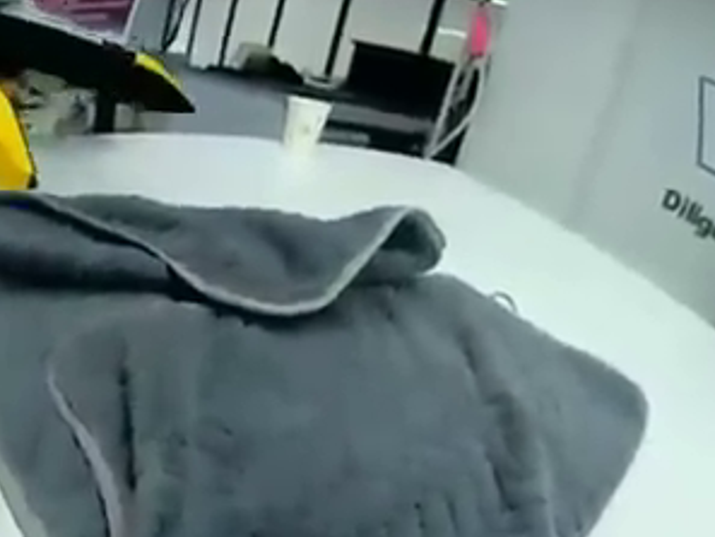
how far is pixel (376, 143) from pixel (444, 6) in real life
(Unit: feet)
Around 6ft.
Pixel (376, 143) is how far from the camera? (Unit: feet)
Around 9ft.
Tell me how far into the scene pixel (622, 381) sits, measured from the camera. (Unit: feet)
Around 1ft.
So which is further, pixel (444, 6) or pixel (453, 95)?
Pixel (444, 6).
